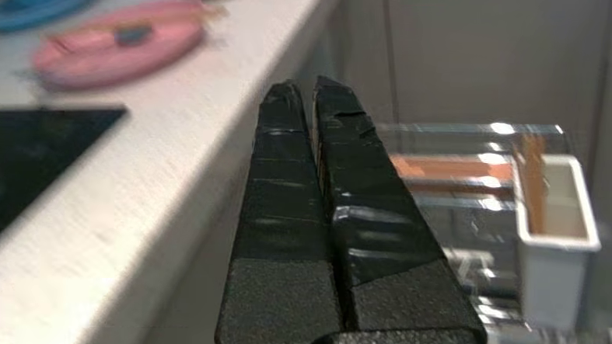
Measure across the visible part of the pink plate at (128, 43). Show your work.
True size ~ 17.4 cm
Edges: (36, 74), (199, 20)
Apparent size = sqrt((199 - 36)**2 + (74 - 20)**2) = 172 px
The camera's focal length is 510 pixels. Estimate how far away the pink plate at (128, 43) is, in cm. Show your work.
Depth = focal length * true size / apparent size = 510 * 17.4 / 172 = 51.6 cm
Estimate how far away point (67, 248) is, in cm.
29.0
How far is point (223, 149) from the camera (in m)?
0.365
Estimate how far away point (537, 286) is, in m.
0.591
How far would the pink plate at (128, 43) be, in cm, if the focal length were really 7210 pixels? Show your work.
Depth = focal length * true size / apparent size = 7210 * 17.4 / 172 = 729.4 cm
